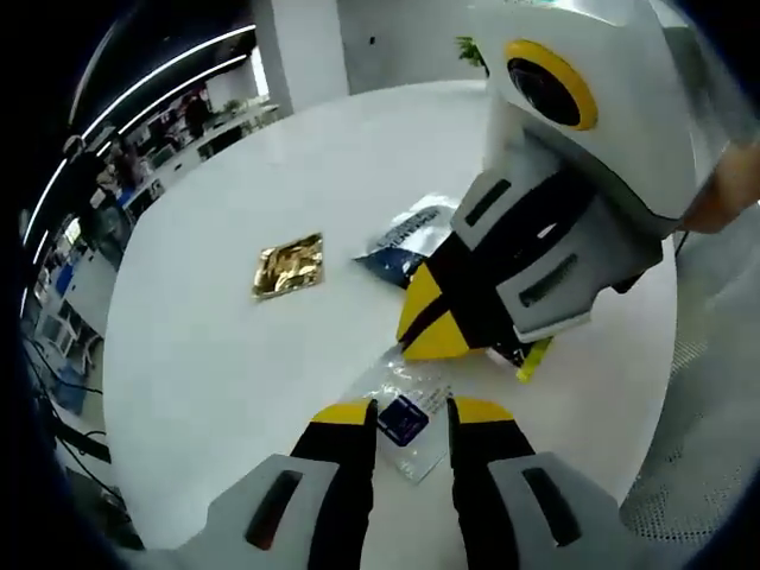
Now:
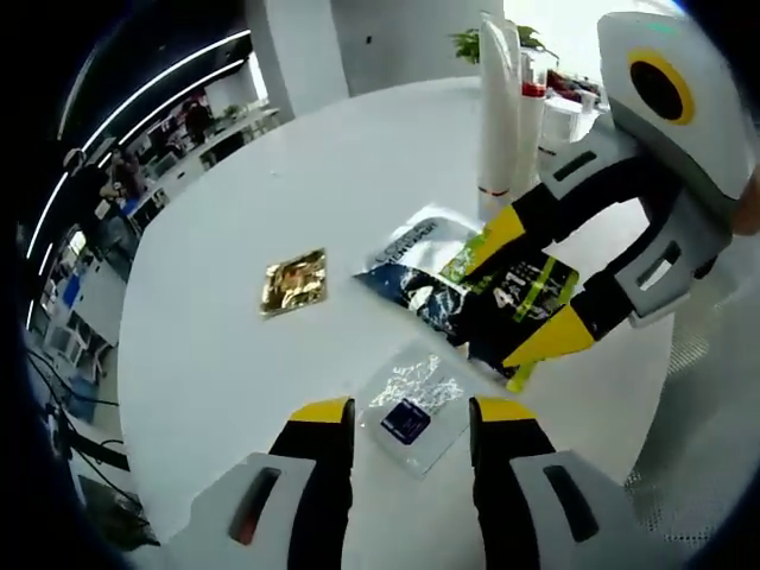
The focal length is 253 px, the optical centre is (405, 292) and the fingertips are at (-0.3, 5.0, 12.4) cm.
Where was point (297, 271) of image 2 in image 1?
[292, 255]
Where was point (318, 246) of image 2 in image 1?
[315, 230]
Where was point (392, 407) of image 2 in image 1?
[386, 405]
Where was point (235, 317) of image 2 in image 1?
[226, 301]
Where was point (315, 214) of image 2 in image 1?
[313, 200]
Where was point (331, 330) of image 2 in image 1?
[327, 315]
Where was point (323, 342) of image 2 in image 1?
[318, 327]
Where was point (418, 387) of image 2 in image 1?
[416, 383]
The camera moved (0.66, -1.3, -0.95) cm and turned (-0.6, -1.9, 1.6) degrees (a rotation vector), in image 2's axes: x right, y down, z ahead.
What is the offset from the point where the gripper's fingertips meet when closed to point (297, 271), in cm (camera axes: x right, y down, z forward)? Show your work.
In image 1: (292, 255)
Lens distortion: too large to triangulate
Estimated depth ≈ 22.0 cm
Right of the camera ≈ -10.1 cm
Down from the camera ≈ -2.0 cm
Offset = (right, down, depth) − fingertips = (-10.1, -2.0, 22.0) − (-0.3, 5.0, 12.4) = (-9.8, -7.0, 9.6) cm
If I closed now, would that point be between the fingertips? no
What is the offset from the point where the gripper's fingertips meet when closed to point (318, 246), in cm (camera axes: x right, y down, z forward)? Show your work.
In image 1: (315, 230)
Lens distortion: too large to triangulate
Estimated depth ≈ 23.7 cm
Right of the camera ≈ -8.6 cm
Down from the camera ≈ -4.6 cm
Offset = (right, down, depth) − fingertips = (-8.6, -4.6, 23.7) − (-0.3, 5.0, 12.4) = (-8.3, -9.6, 11.3) cm
If I closed now, would that point be between the fingertips? no
